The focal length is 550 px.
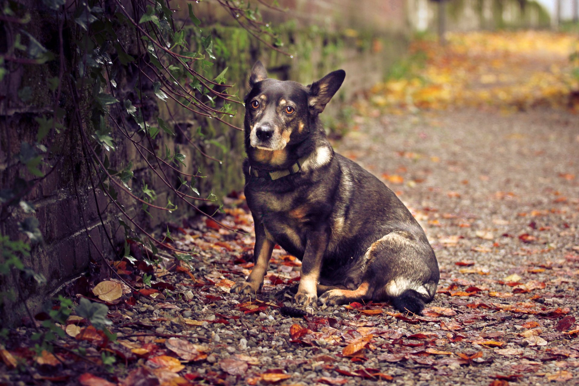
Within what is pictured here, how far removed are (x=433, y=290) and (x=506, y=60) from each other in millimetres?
15722

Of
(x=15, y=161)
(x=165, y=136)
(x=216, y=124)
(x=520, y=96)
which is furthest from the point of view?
(x=520, y=96)

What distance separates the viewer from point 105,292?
3.28 m

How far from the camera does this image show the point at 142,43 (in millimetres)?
3488

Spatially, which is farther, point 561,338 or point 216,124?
point 216,124

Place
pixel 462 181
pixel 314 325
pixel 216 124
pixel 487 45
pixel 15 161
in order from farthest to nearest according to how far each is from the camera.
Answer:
pixel 487 45
pixel 462 181
pixel 216 124
pixel 314 325
pixel 15 161

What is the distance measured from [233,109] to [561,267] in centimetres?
340

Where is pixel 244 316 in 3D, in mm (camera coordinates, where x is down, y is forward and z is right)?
(758, 3396, -278)

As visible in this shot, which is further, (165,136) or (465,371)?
(165,136)

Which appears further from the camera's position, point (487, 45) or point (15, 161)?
point (487, 45)

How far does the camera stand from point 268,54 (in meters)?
6.98

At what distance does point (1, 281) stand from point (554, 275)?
4.14 m

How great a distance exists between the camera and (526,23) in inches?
1080

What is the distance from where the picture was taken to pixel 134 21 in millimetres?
3297

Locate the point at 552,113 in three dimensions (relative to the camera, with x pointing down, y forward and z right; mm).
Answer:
(-1624, 11383, 5392)

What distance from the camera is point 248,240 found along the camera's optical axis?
5.23 metres

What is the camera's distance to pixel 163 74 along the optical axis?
159 inches

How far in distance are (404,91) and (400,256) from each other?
32.0 feet

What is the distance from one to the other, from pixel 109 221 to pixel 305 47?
5.75m

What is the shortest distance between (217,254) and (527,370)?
2.57 metres

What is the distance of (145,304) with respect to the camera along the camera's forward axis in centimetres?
334

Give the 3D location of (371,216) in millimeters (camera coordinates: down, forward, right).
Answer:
(165, 3963, 589)

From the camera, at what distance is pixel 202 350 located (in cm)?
286
